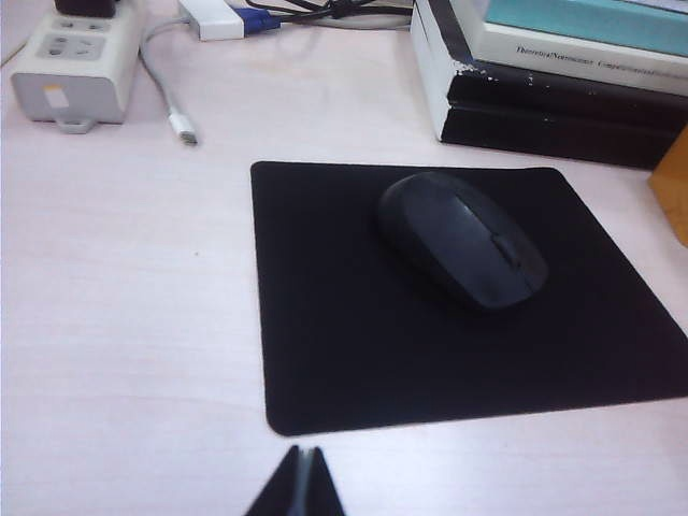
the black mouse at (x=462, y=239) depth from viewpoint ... 23.8 centimetres
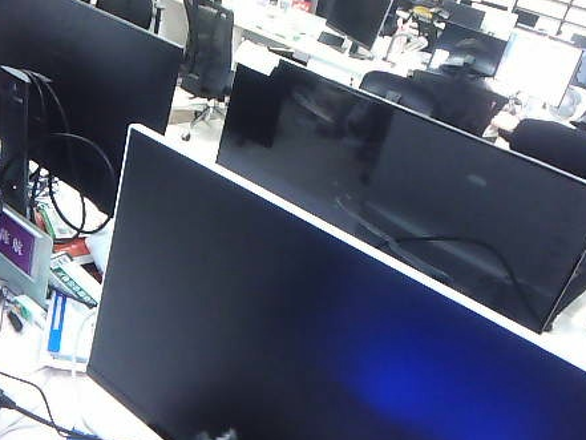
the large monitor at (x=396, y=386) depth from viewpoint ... 48.1 centimetres
